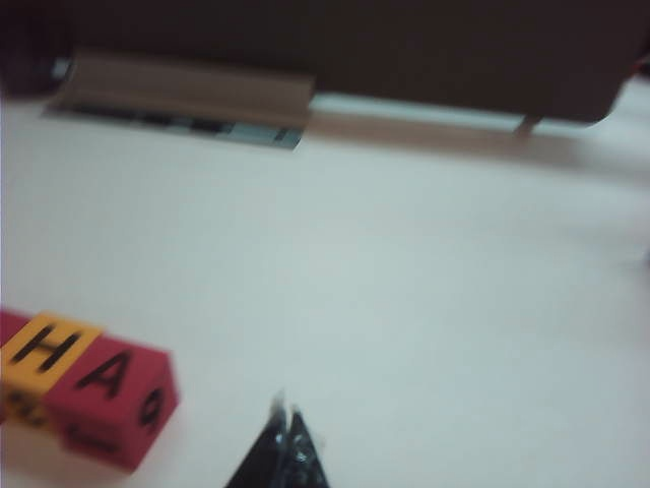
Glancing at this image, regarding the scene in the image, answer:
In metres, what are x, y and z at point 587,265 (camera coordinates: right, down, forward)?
(0.254, 0.023, 0.459)

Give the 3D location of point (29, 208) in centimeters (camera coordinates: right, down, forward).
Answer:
(-30.7, -3.4, 47.3)

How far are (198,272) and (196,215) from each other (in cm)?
9.0

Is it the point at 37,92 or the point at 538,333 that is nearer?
the point at 538,333

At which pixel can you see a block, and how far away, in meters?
[113,402], 0.257 meters

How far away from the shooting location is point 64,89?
0.711 m

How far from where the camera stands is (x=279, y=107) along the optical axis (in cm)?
68.3

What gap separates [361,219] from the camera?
49.5 cm

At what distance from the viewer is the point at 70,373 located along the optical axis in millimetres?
269

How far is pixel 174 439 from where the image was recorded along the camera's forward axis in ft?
0.969

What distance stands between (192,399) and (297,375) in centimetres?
7.4

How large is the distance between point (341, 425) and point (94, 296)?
0.230 meters

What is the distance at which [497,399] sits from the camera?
33.4cm

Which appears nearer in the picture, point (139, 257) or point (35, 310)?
point (35, 310)

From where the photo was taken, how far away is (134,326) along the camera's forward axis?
1.192 feet

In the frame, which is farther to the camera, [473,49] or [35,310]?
[473,49]

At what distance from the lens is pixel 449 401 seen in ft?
1.082

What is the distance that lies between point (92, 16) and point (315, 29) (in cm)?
33.3
